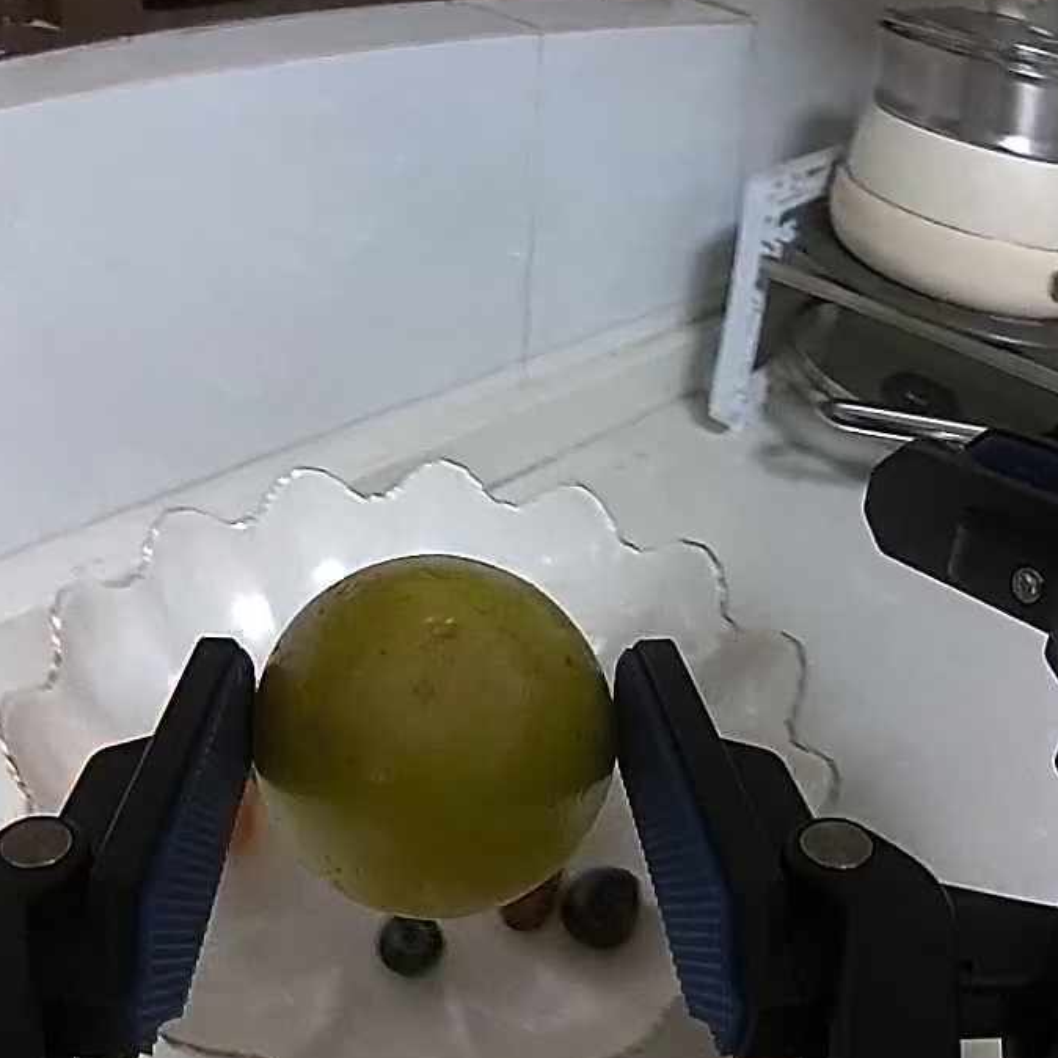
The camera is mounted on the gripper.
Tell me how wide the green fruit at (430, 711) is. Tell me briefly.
0.043 m

